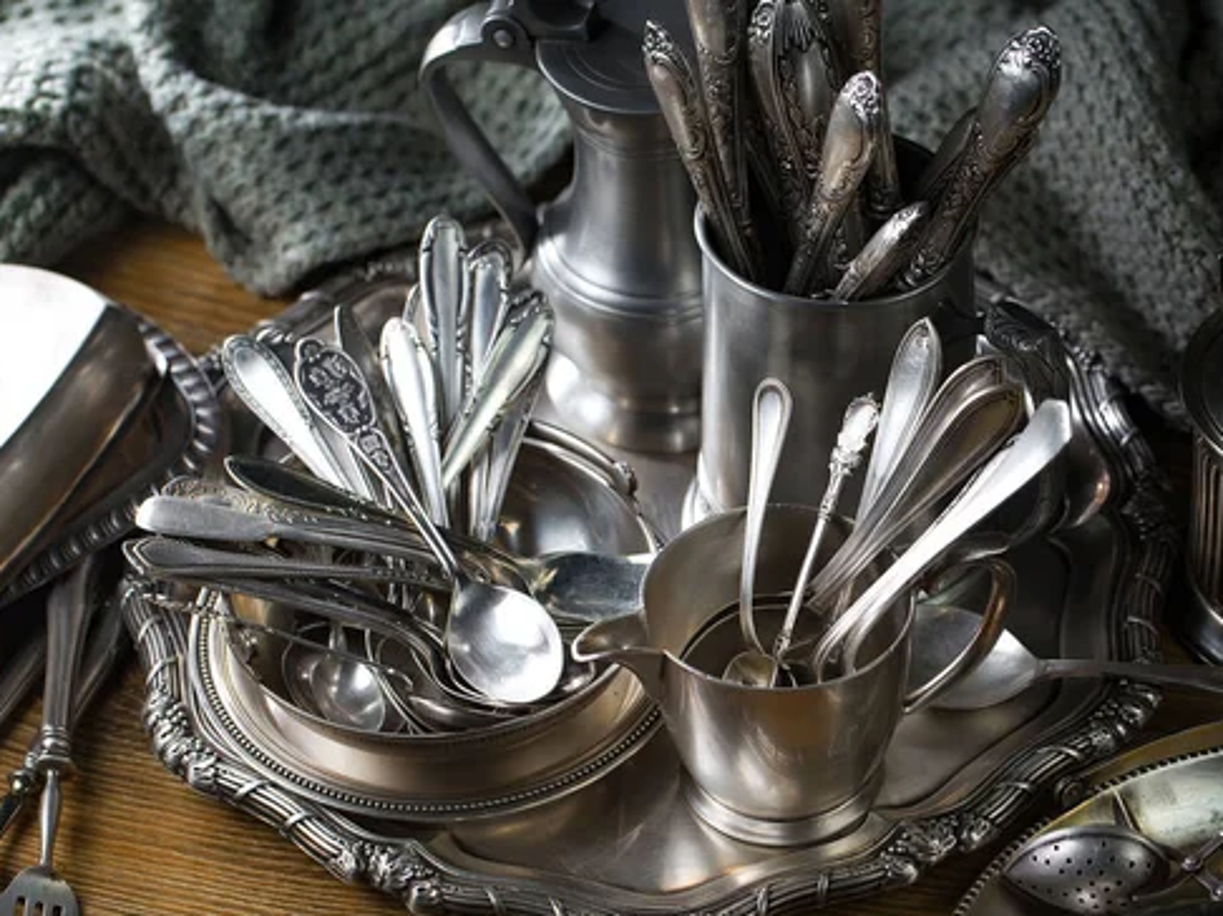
Quick one: is the pewter pitcher at (768,726) under 0.2 ft wide? Reply YES or NO.
Answer: NO
Where along the depth axis is the serving spoon at (1033,668), counting from the camera? Reply in plain English.
Answer: In this image, the depth of the serving spoon at (1033,668) is roughly 4.1 ft.
In the real world, how wide is the ornate silver tray at (640,806)? Reply in plain English.
Answer: The ornate silver tray at (640,806) measures 1.1 ft across.
how long is the thing, the silver spoon at (388,539)
Reply in plain English.
Answer: Measured along its longest side, the silver spoon at (388,539) is about 0.6 ft.
